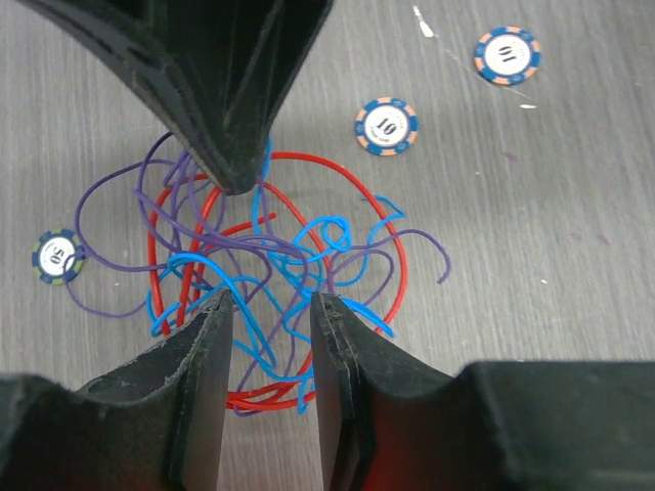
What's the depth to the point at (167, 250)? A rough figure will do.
29cm
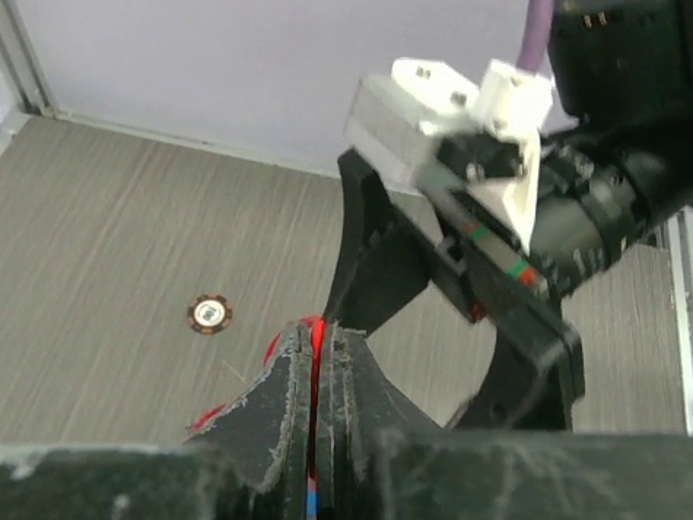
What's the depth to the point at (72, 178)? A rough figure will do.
65cm
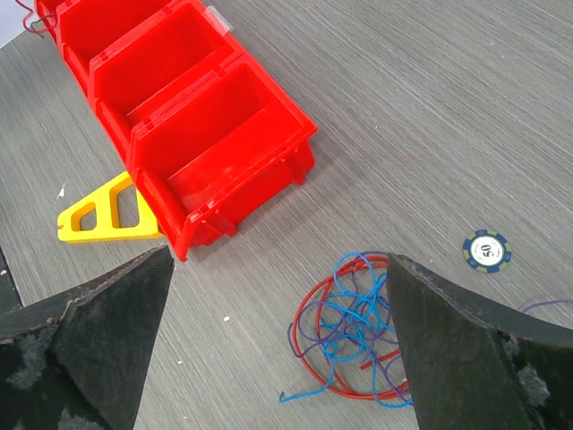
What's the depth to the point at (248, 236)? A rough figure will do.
41cm
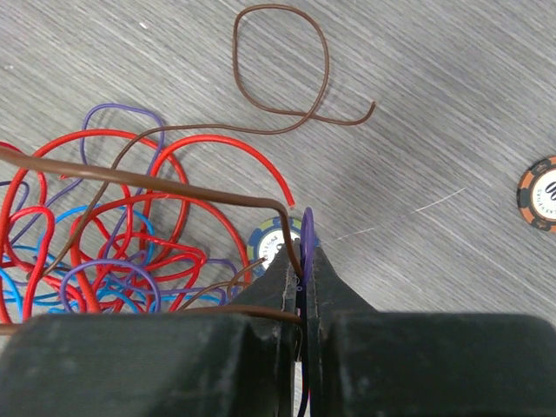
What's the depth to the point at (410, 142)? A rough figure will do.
19cm
